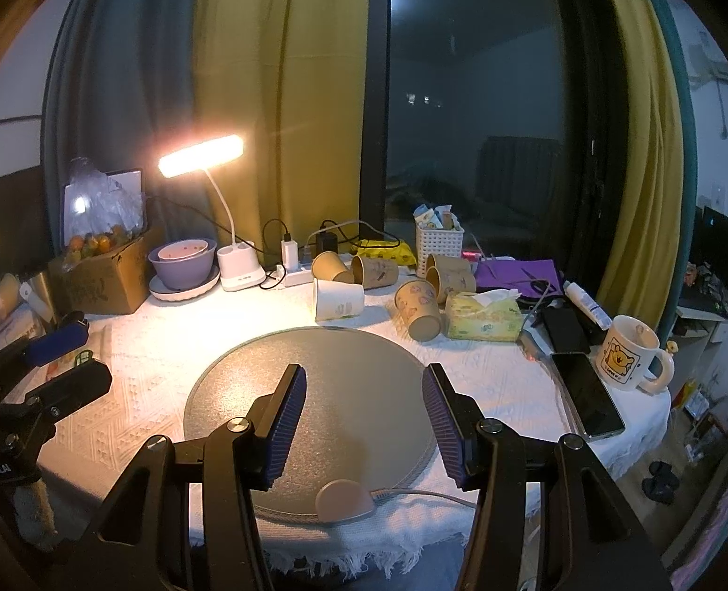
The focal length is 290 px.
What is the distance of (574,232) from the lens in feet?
2.88

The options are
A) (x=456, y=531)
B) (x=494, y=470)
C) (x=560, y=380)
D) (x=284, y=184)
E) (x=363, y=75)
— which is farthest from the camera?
(x=284, y=184)

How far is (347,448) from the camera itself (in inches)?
10.50

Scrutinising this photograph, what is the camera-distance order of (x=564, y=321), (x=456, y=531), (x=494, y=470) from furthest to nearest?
1. (x=564, y=321)
2. (x=456, y=531)
3. (x=494, y=470)

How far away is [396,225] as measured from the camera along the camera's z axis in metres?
0.77

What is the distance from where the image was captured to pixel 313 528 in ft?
0.61

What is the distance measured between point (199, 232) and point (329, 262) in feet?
1.10

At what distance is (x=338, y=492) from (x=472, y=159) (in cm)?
85.5

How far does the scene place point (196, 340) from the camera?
418mm

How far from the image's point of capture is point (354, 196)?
632mm

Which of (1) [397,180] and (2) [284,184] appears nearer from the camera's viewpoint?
(2) [284,184]

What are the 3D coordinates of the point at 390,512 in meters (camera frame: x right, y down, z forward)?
(0.024, 0.193, 0.203)

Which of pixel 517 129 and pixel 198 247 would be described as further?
pixel 517 129

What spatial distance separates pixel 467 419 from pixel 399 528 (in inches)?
7.75

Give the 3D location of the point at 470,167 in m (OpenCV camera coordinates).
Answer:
(0.315, -0.377, 0.751)

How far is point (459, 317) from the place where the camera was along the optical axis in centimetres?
42.2

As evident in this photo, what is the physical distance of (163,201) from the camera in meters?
0.57

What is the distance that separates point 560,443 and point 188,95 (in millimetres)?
712

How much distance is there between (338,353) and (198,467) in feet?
1.15

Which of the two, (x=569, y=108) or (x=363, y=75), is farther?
(x=569, y=108)

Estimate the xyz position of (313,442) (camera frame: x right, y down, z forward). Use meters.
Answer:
(-0.053, 0.154, 0.271)

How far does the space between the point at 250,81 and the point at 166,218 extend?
399 mm

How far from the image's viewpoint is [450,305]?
444mm
